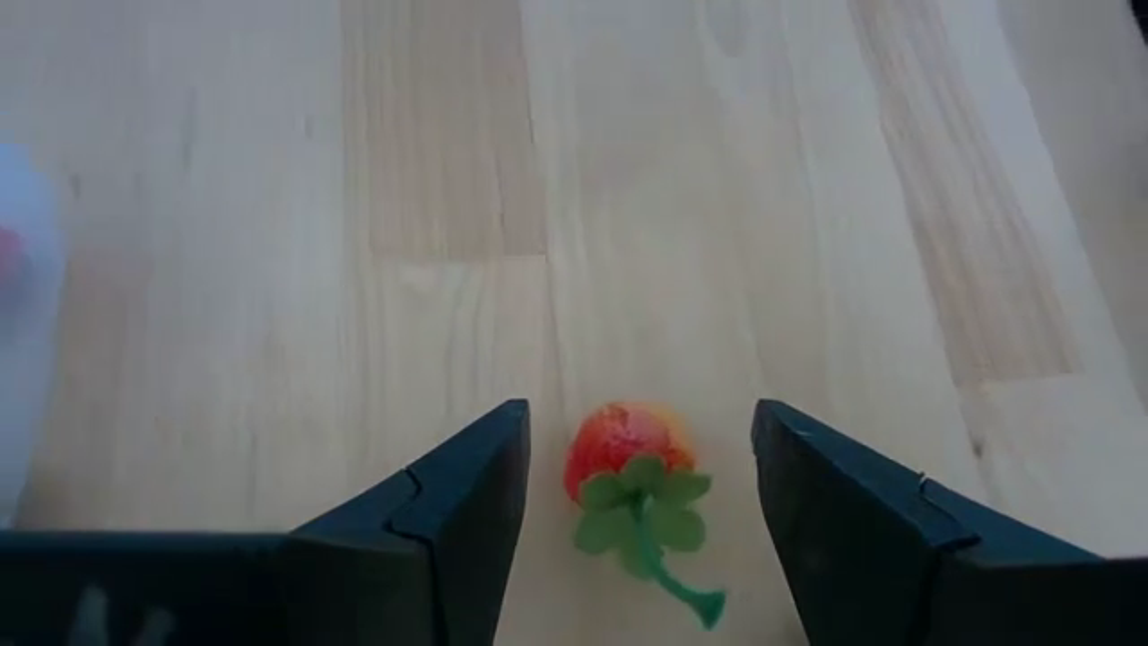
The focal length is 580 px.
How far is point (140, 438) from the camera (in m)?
0.120
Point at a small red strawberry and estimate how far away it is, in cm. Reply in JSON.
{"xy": [625, 447], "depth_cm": 11.3}
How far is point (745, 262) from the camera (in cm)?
14.3
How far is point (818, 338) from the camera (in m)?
0.140
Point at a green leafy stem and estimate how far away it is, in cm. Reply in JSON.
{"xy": [648, 526], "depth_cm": 11.4}
